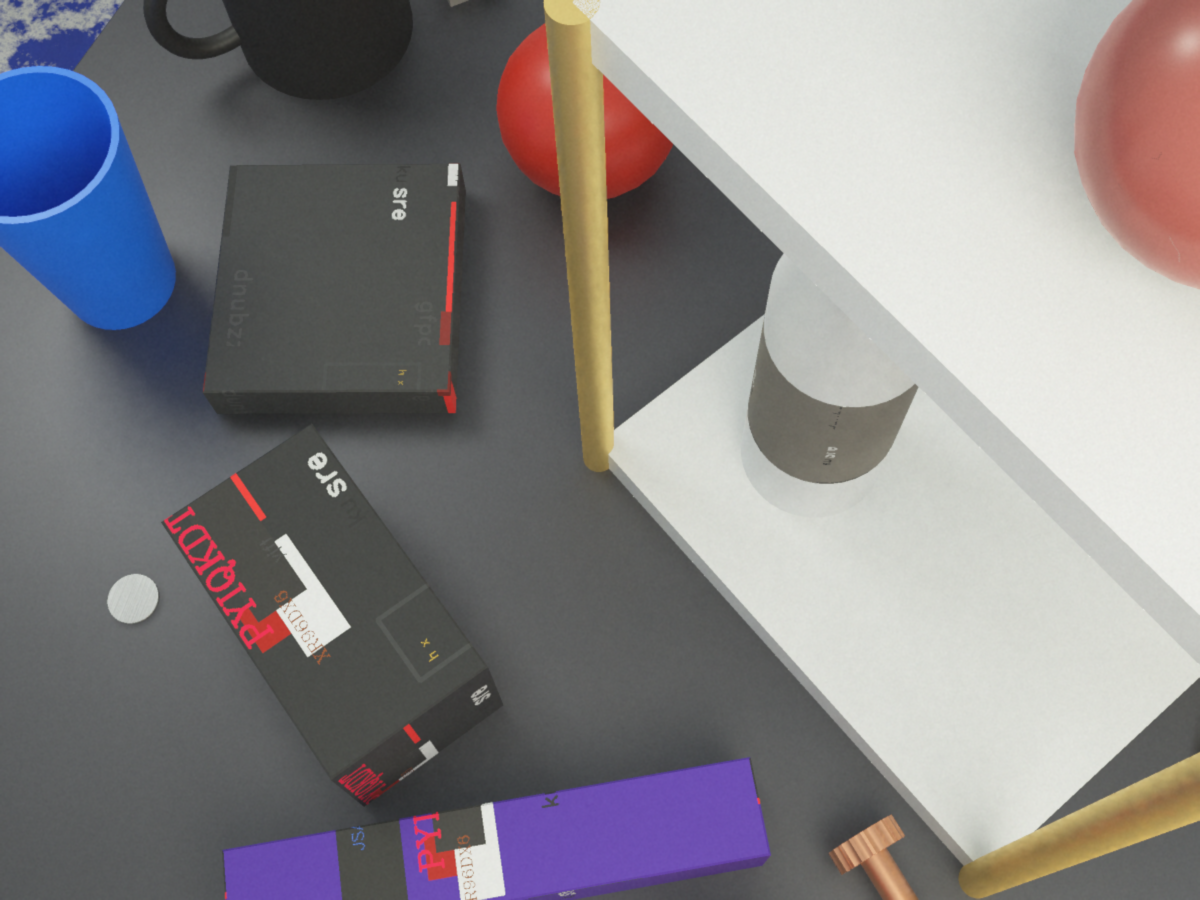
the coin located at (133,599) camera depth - 60.3 centimeters
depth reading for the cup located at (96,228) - 57.1 centimeters
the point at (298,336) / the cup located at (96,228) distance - 9.6 centimeters
